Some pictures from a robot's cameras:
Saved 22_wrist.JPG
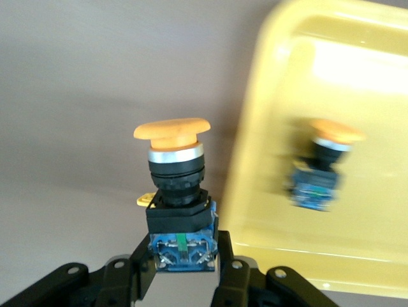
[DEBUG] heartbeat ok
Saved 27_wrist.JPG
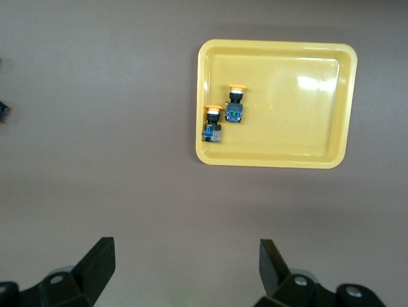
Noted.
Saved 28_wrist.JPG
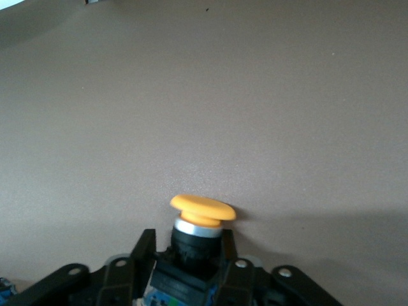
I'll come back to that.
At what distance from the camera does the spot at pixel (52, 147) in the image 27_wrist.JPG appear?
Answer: approx. 58.1 centimeters
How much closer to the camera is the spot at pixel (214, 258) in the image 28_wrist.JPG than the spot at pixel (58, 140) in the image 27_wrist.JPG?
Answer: 43.2 centimeters
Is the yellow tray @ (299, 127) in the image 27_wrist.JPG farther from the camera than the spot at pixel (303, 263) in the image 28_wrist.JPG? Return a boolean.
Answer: true
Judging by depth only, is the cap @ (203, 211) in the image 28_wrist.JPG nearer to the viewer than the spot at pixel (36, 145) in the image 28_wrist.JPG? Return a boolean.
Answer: true
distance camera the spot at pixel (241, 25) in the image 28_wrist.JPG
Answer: approx. 18.8 centimeters
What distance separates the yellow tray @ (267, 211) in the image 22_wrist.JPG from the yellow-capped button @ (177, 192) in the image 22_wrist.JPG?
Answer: approx. 16.2 centimeters
